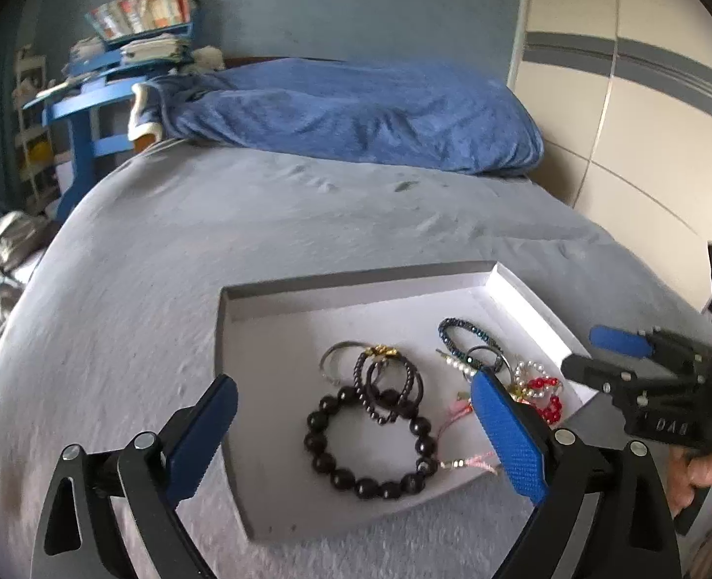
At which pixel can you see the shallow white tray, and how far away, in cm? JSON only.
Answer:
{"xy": [266, 312], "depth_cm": 25.0}

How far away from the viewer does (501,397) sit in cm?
8.8

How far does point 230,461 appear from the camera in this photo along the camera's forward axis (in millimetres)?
125

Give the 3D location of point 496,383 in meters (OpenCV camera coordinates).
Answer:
(0.050, 0.033, 0.096)

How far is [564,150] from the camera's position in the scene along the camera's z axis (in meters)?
1.224

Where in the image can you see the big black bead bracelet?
(370, 445)

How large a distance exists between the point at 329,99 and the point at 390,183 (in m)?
0.447

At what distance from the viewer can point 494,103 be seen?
820mm

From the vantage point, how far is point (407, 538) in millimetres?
126

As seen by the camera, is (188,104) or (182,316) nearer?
(182,316)

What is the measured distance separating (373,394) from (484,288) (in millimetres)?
203

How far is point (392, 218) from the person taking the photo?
46.4 centimetres

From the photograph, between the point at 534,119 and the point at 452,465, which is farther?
the point at 534,119

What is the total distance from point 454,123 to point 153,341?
3.246ft

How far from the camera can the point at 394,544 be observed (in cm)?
12.3

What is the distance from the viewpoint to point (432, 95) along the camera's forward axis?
2.859ft

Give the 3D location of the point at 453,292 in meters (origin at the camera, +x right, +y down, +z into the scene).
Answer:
(0.105, 0.004, 0.314)

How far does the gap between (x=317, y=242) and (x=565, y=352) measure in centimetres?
31.1

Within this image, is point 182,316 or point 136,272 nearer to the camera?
point 182,316
